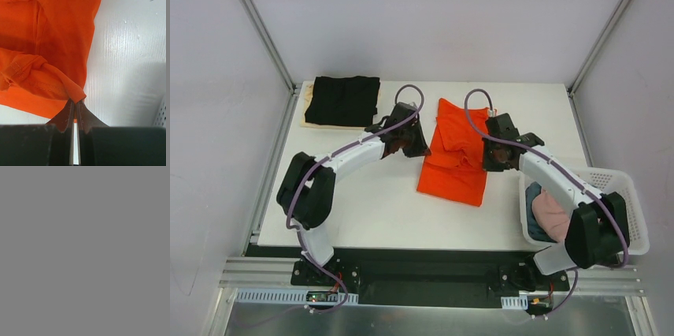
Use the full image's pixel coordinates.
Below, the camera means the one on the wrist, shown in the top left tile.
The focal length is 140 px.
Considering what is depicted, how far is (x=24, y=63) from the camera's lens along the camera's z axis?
0.14 metres

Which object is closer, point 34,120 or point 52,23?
point 52,23

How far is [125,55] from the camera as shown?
8.71 inches

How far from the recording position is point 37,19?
0.668 feet

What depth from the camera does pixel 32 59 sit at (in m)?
0.15

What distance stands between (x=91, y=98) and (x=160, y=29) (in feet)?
0.51

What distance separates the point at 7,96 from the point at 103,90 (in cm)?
16.9

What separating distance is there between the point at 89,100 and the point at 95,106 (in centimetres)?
1.7

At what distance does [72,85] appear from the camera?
142 millimetres

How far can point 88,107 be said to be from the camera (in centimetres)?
26.2

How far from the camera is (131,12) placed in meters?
0.20

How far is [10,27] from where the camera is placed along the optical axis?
21.4cm

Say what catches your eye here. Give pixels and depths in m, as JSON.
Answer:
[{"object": "twisted hem", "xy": [45, 78], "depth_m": 0.148}]

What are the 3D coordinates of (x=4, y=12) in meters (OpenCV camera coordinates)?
(-0.124, -0.110, 0.206)

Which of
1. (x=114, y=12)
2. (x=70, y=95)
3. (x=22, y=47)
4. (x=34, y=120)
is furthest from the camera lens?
(x=34, y=120)

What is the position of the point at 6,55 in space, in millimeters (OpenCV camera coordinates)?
(-91, -33, 155)

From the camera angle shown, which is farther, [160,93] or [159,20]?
[160,93]

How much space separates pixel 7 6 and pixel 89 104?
213 millimetres
